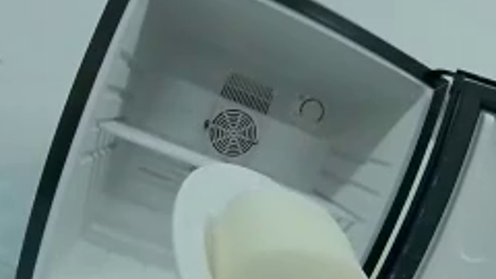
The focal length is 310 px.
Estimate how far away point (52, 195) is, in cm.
30.3
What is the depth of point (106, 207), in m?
0.505
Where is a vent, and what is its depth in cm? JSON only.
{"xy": [244, 91], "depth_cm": 52.4}
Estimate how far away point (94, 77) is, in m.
0.299
